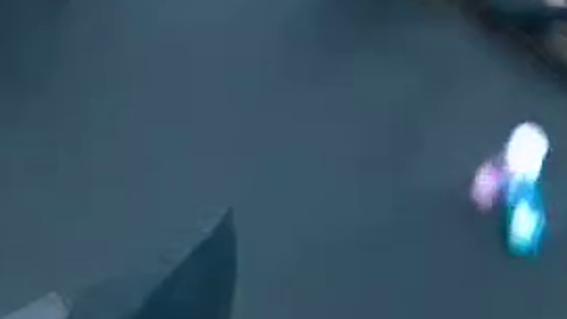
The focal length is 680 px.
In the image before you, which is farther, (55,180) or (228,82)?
(228,82)

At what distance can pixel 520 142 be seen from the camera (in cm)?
46.1

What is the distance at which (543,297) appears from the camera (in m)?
0.476

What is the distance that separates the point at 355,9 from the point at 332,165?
0.500 feet

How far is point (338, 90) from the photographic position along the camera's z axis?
507 millimetres

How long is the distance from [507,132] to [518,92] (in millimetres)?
47

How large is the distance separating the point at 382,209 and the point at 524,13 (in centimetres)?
24.3

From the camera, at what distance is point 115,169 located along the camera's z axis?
42.6 cm

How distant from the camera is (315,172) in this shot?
46.9 cm

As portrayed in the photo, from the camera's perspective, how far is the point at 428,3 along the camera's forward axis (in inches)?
22.91

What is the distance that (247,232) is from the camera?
0.433 meters

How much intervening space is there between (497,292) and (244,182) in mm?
193

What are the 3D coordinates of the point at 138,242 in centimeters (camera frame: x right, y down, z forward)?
(-8.3, 4.8, 41.0)

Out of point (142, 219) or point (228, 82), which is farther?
point (228, 82)

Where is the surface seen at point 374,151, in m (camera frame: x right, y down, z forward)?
(0.067, -0.006, 0.491)

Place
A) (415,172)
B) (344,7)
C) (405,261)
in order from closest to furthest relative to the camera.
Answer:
(405,261) → (415,172) → (344,7)

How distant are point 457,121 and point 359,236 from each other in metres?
0.140

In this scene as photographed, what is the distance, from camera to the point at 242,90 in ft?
1.579

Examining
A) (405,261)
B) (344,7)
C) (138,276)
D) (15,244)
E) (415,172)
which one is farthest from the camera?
(344,7)

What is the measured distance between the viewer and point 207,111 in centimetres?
46.4

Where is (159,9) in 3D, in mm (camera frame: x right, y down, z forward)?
(-88, -108, 492)

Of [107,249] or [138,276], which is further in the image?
[107,249]

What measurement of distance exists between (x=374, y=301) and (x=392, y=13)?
253 millimetres
